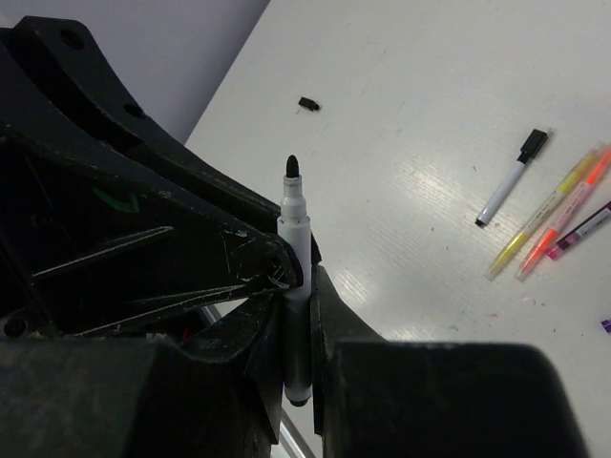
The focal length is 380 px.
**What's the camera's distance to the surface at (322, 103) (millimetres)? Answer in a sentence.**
Measured from the camera, the surface at (322, 103) is 534 mm away.

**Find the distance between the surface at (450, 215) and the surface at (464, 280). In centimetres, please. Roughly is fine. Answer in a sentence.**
The direct distance between the surface at (450, 215) and the surface at (464, 280) works out to 7 cm.

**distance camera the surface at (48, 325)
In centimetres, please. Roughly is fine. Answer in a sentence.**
The surface at (48, 325) has a depth from the camera of 12 cm.

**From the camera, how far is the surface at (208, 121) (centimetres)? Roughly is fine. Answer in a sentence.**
The surface at (208, 121) has a depth from the camera of 69 cm.

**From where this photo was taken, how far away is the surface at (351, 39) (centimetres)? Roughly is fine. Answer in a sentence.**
The surface at (351, 39) appears at a camera distance of 53 cm.

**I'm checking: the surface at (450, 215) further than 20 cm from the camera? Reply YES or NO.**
YES

